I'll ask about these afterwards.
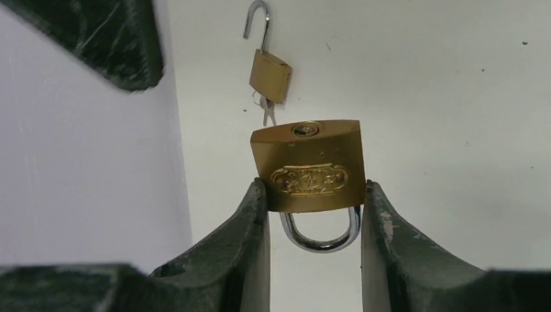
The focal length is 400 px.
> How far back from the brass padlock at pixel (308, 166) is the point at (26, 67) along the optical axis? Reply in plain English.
Something like 51.5 centimeters.
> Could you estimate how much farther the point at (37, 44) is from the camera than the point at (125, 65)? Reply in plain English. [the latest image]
My estimate is 53.8 centimeters.
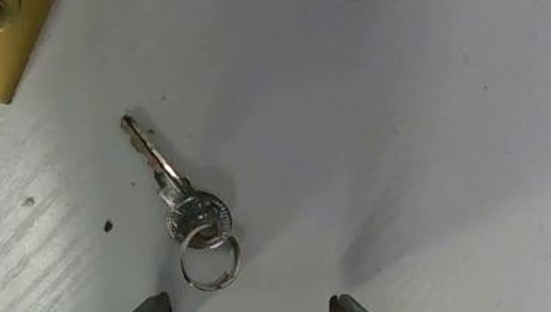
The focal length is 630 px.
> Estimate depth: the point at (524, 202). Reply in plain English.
Estimated at 15.6 centimeters.
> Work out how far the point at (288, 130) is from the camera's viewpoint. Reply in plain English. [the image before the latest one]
13.5 centimeters from the camera.
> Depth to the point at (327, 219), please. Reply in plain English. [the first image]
10.4 centimeters, roughly.
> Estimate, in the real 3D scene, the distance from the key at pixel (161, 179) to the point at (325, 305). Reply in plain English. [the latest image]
About 5.3 centimeters, straight-line.
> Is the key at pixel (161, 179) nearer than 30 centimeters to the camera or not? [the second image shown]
yes
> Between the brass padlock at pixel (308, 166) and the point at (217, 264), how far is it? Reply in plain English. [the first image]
The distance is about 5.9 centimeters.
